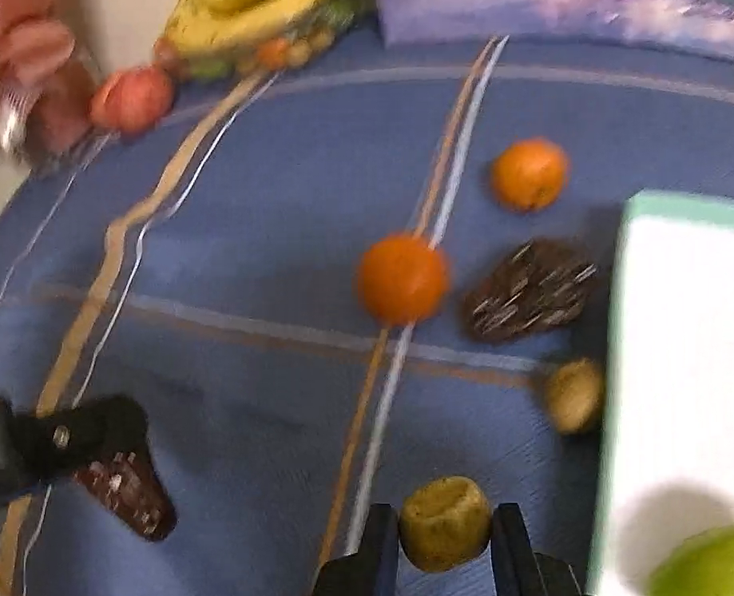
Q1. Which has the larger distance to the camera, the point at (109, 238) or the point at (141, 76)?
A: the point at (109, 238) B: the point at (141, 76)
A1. B

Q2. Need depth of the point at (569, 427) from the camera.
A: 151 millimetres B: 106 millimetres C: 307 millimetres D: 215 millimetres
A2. A

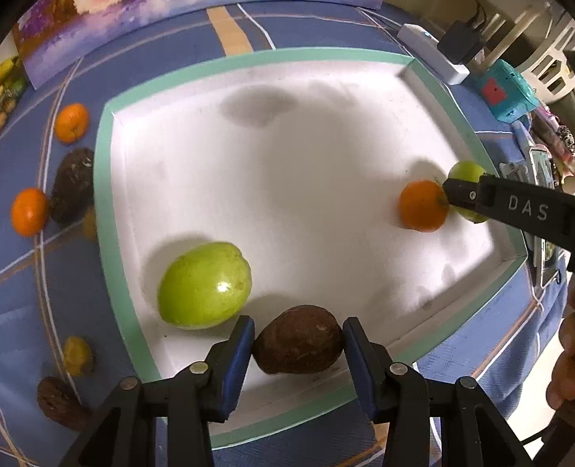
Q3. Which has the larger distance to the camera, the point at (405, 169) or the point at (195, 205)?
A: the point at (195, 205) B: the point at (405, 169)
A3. B

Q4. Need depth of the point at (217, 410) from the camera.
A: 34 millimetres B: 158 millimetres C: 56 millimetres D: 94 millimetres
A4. C

